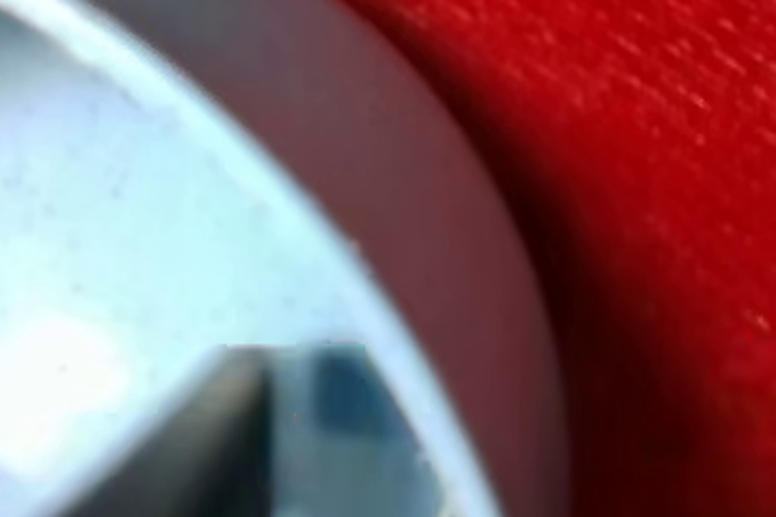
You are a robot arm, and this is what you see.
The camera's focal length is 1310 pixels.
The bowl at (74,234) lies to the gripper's left.
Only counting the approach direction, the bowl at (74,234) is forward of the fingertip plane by 17 mm.
